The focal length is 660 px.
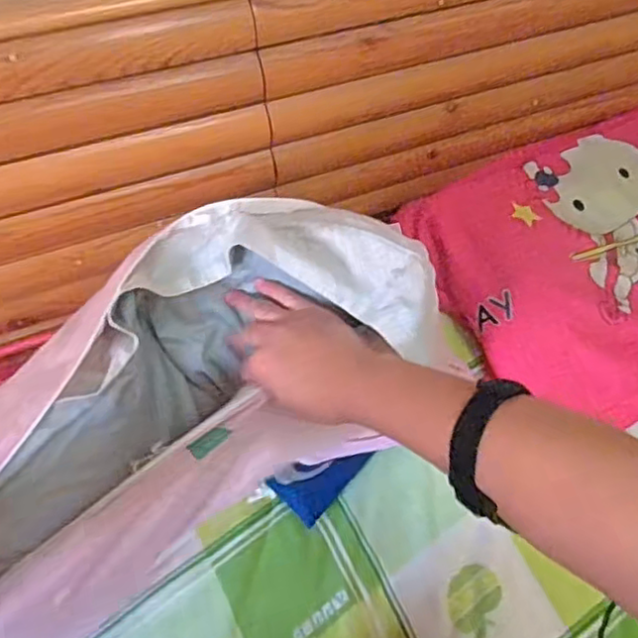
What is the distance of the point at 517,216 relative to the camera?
88.2 centimetres

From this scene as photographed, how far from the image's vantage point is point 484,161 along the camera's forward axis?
94.2cm

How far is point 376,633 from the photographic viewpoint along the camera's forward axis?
728 mm

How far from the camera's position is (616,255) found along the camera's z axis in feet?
2.91

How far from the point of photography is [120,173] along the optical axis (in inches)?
29.46

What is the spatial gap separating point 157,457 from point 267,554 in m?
0.27

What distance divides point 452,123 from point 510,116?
0.09 m

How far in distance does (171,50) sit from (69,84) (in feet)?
0.37

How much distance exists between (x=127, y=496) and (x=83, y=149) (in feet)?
1.25

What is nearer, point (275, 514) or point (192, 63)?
point (192, 63)

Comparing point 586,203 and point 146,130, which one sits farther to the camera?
point 586,203

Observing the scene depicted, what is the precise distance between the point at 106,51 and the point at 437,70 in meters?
0.43

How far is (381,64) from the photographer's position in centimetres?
79.7

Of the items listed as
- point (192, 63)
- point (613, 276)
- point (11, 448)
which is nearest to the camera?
point (11, 448)

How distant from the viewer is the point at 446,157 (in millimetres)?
927

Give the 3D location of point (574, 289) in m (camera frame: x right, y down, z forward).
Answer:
(0.332, -0.040, 0.848)

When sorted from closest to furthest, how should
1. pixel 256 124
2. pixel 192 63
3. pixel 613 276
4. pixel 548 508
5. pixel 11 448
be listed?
pixel 548 508, pixel 11 448, pixel 192 63, pixel 256 124, pixel 613 276

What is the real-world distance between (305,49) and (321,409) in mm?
452

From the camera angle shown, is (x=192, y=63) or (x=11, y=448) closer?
(x=11, y=448)

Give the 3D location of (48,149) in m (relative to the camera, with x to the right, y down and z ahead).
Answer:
(-0.293, -0.185, 0.699)

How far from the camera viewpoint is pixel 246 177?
809 millimetres

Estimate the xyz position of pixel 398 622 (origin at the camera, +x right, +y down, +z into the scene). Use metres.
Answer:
(0.084, 0.314, 0.733)

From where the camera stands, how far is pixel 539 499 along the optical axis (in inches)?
14.40
